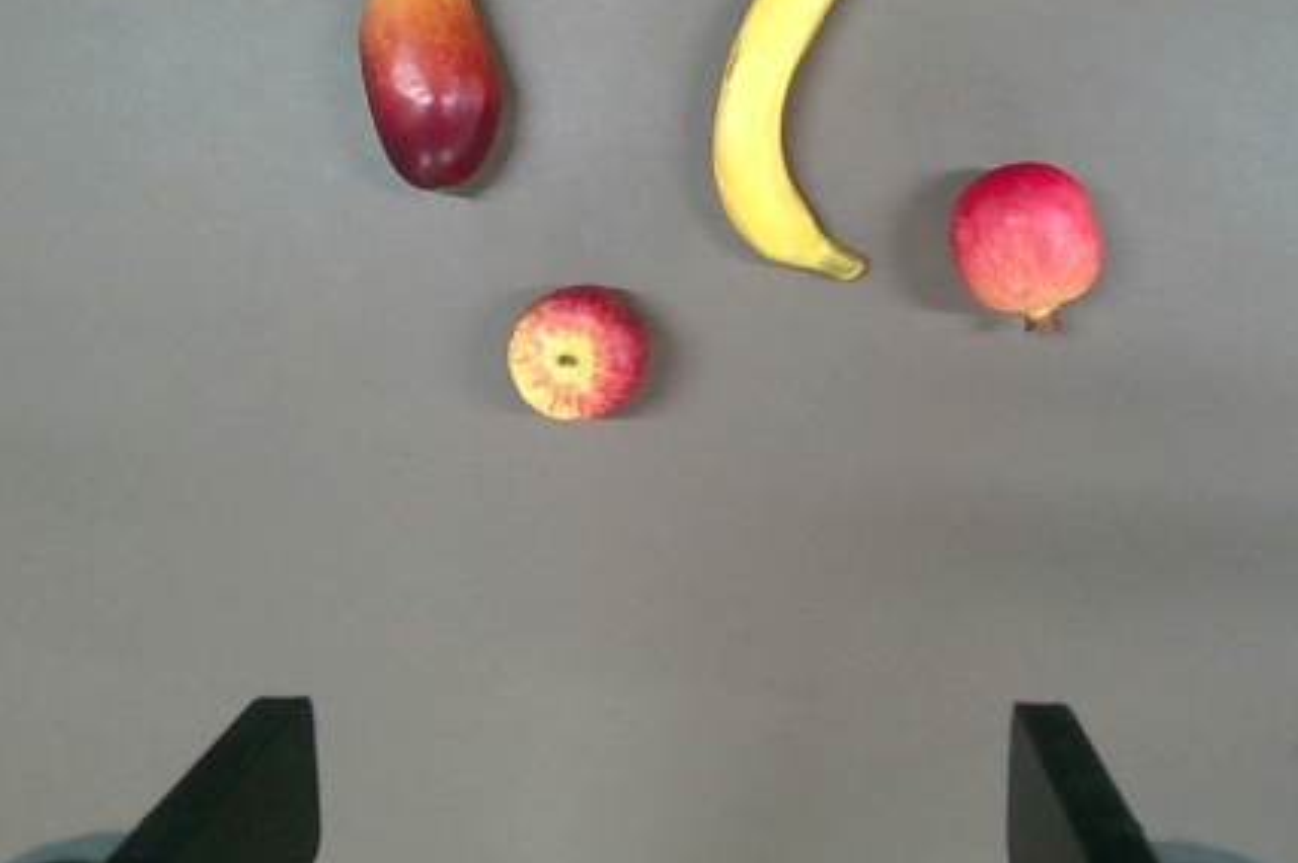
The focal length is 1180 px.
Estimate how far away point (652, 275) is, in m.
0.654
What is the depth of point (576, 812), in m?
0.687
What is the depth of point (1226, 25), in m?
0.629
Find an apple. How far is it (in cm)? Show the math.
Pixel: (582, 344)
Edges: (509, 354), (649, 354)
Size in pixels = 649 − 509 = 140 px
Physical size ≈ 7.0 cm
Distance = focal length × physical size / size in pixels = 1180 × 7.0 / 140 = 59.0 cm
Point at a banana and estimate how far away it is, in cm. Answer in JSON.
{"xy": [764, 202], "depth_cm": 61.3}
